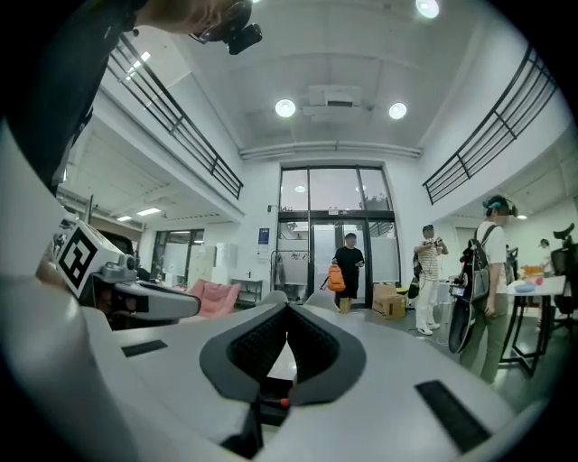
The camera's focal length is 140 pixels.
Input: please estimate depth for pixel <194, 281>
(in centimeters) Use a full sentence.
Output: The distance from the camera to pixel <194, 281> is 326cm.
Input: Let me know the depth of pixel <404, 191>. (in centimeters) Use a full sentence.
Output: The camera sees pixel <404, 191> at a depth of 335cm.
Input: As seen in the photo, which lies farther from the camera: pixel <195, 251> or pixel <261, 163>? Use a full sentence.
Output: As for pixel <195, 251> and pixel <261, 163>, the farther away is pixel <261, 163>.
